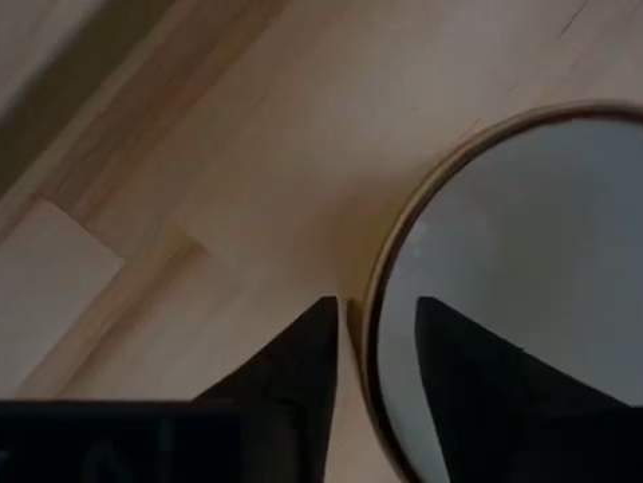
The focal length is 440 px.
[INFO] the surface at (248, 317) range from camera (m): 0.195
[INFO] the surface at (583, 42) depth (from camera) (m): 0.195
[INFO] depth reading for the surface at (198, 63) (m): 0.182
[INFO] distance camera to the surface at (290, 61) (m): 0.185
